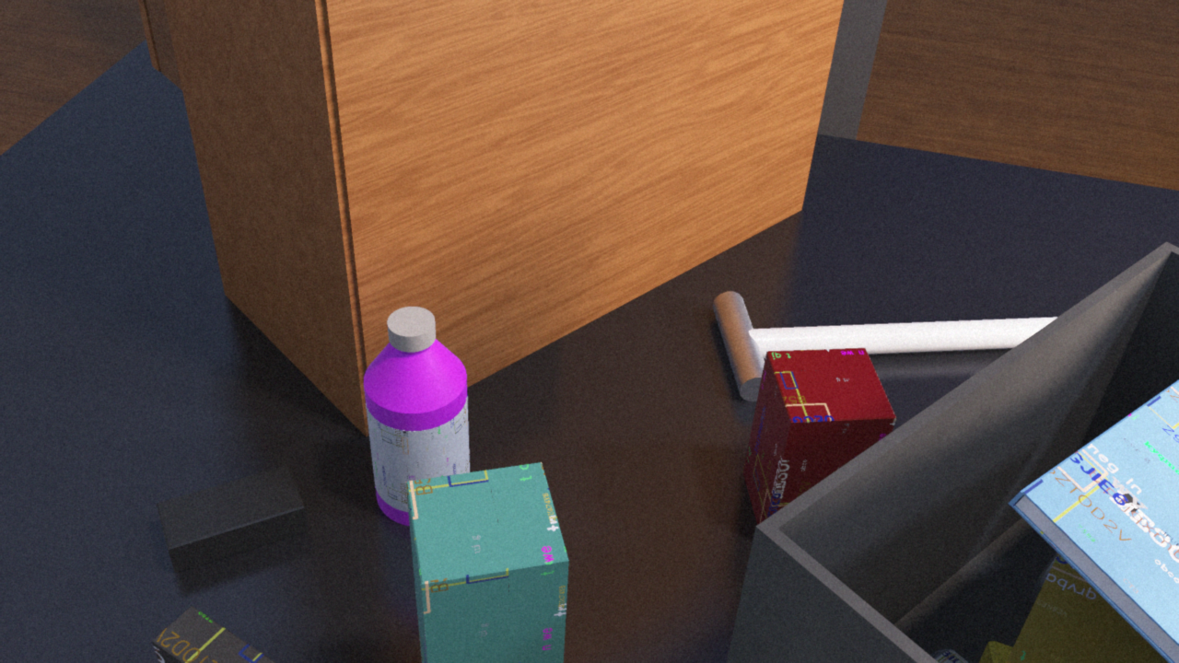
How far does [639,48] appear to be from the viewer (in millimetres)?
832

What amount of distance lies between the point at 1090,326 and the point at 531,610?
378mm

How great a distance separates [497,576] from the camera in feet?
1.775

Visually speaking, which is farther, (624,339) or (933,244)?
(933,244)

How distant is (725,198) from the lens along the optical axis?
3.335ft

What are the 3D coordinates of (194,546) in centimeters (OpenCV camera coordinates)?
(-26.1, 14.2, 74.3)

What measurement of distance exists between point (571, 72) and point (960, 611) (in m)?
0.457

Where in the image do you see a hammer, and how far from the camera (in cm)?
(871, 336), 93.9 cm

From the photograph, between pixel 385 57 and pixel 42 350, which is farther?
pixel 42 350

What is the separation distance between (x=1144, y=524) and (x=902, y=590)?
204mm

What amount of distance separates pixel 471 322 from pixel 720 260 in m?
0.290

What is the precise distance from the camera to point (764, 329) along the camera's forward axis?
3.081 ft

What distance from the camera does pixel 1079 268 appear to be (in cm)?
106.7

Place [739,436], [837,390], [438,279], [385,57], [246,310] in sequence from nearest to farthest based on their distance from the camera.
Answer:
[385,57]
[837,390]
[438,279]
[739,436]
[246,310]

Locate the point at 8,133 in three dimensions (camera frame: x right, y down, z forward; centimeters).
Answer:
(-124.1, -42.2, 239.9)

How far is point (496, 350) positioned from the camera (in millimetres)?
904

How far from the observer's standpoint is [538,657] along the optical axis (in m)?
0.593

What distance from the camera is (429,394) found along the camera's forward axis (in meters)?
0.720
